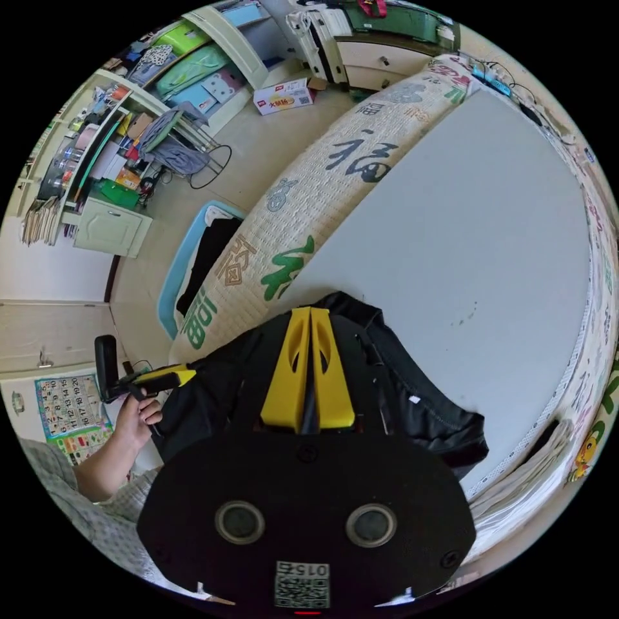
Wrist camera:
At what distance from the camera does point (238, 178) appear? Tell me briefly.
It's about 78.7 cm away.
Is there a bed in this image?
yes
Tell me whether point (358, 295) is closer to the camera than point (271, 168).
yes
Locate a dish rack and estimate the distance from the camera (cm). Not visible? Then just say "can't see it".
can't see it
